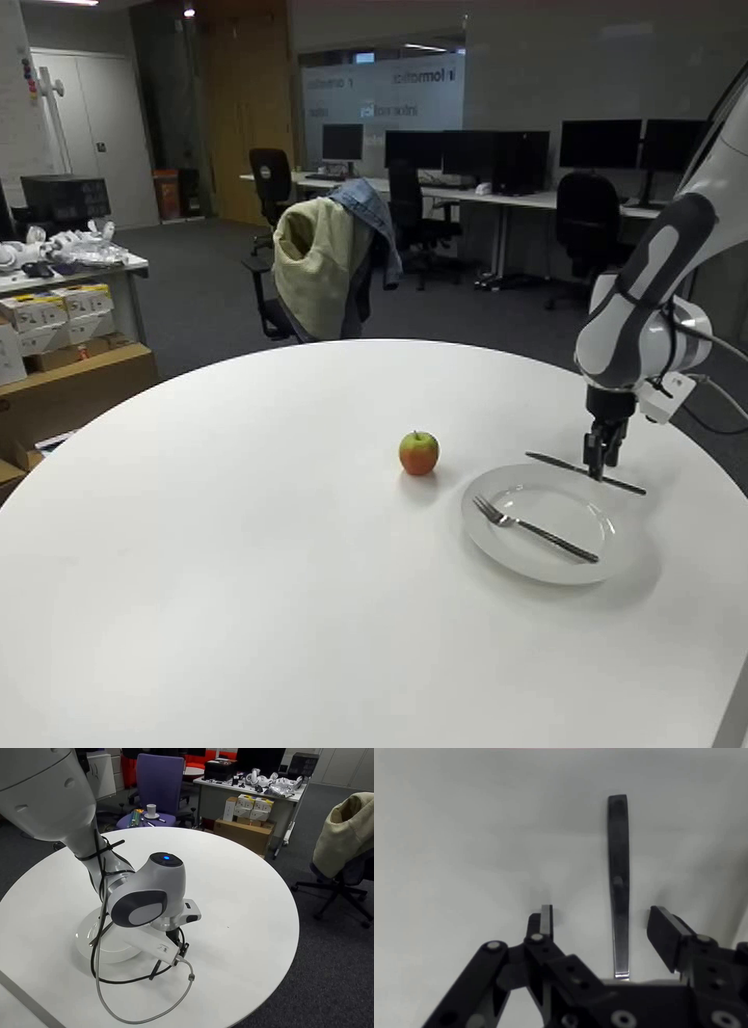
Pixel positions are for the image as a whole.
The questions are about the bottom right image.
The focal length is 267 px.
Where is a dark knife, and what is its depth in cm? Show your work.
Pixel: (619, 864)
Endpoints: (609, 887), (629, 886)
Span in pixels = √((629 − 609)² + (887 − 886)²) = 20 px
True span ≈ 1.2 cm
Distance from the camera = focal length × true span / span in pixels = 267 × 1.2 / 20 = 16.0 cm
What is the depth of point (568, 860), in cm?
15.3
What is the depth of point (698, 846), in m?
0.15
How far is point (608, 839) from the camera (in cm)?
15.0
